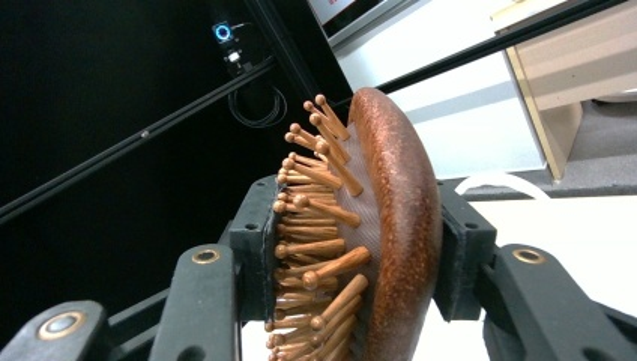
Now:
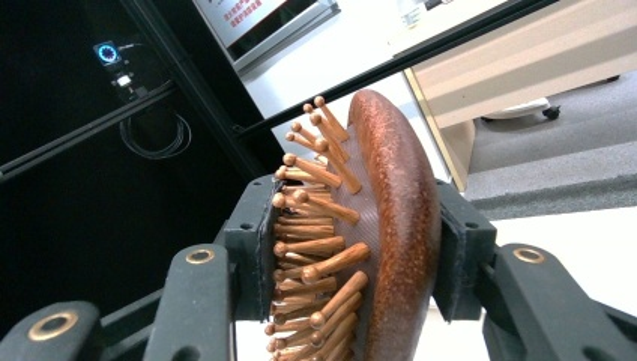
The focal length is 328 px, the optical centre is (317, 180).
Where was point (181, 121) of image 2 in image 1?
[278, 94]
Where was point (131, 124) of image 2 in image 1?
[237, 95]
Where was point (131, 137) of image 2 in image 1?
[237, 107]
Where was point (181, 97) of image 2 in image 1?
[279, 72]
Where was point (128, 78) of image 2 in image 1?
[237, 55]
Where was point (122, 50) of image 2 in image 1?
[234, 29]
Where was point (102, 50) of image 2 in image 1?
[219, 29]
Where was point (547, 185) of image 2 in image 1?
out of view
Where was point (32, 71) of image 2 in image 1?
[167, 49]
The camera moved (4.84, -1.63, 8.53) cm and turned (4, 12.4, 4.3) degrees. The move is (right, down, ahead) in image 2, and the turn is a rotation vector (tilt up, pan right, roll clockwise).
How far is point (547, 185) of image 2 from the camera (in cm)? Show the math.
In image 1: out of view, so can't triangulate
Depth by eye ≈ 120.6 cm
